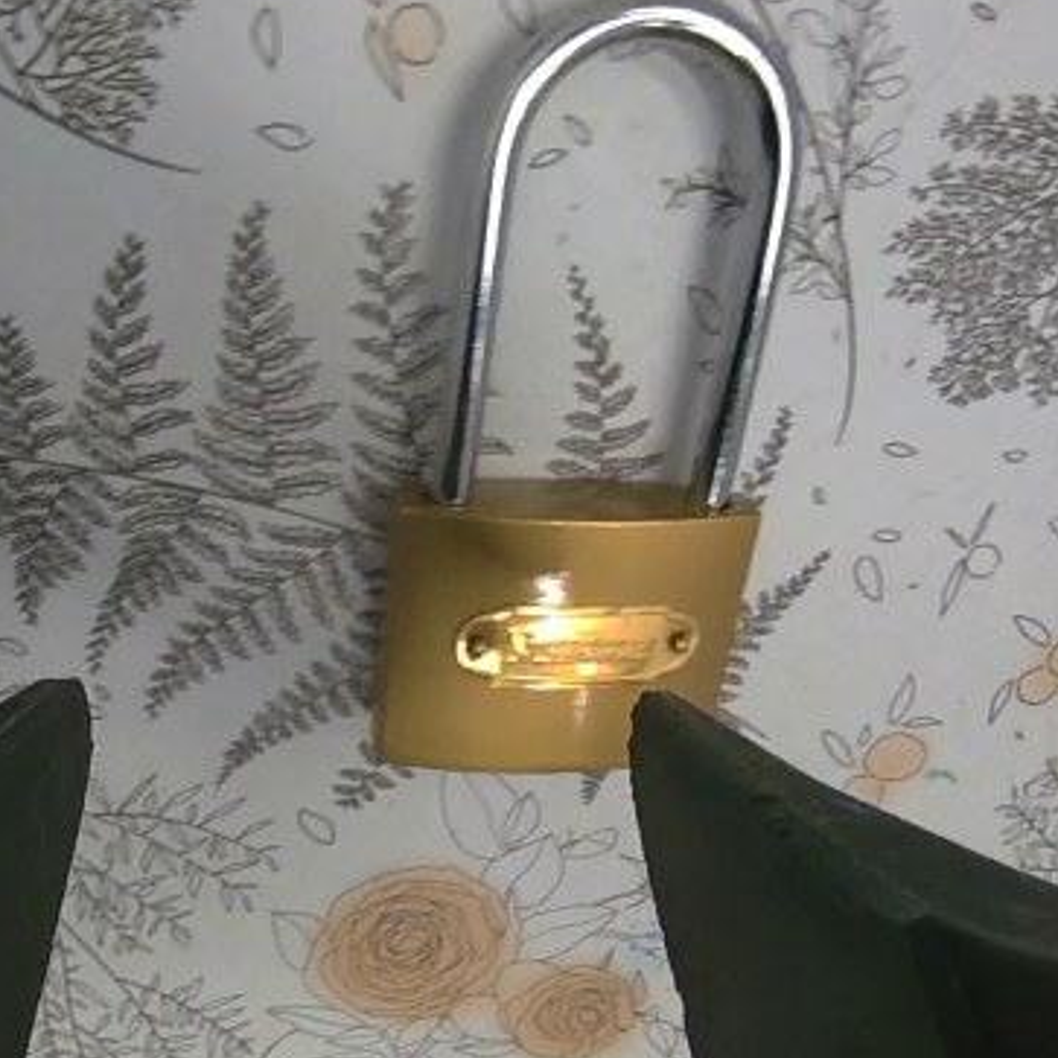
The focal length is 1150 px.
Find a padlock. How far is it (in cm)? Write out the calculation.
Position in the image: (546, 598)
Edge pixels: (550, 770), (626, 2)
Size in the image = √((626 − 550)² + (770 − 2)²) = 772 px
Real size ≈ 11.2 cm
Depth = focal length × real size / size in the image = 1150 × 11.2 / 772 = 16.7 cm
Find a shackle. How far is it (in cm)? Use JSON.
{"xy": [695, 21], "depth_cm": 15.0}
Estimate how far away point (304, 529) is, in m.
0.178
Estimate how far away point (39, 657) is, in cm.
18.2
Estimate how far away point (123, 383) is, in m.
0.165
